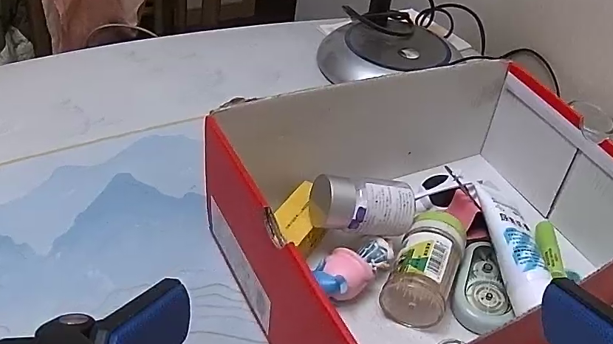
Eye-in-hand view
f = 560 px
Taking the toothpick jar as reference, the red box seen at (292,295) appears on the left side in the photo.
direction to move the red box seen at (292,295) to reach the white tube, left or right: right
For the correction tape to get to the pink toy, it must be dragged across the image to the left.
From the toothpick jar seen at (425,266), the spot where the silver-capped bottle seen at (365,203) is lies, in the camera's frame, 4.0 cm to the left, 4.1 cm up and 1.8 cm forward.
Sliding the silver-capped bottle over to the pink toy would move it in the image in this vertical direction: down.
